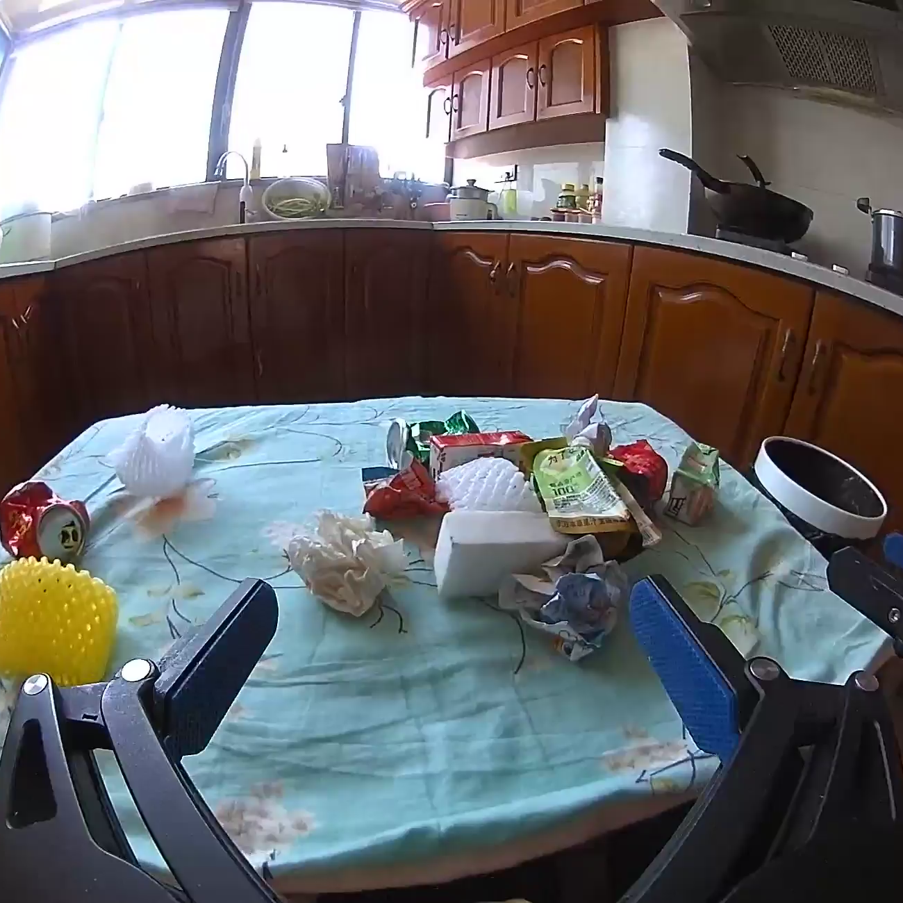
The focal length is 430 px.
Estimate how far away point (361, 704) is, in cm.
18.4
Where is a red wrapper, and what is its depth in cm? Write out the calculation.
Pixel: (408, 493)
Endpoints: (365, 493), (434, 485)
Size in the image = sqrt((434 - 365)^2 + (493 - 485)^2) = 69 px
Physical size ≈ 5.2 cm
Distance = focal length * physical size / size in the image = 430 * 5.2 / 69 = 32.4 cm
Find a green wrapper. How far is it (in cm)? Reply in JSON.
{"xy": [462, 418], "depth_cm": 40.4}
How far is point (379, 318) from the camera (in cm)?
158.0
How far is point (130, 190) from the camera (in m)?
1.218
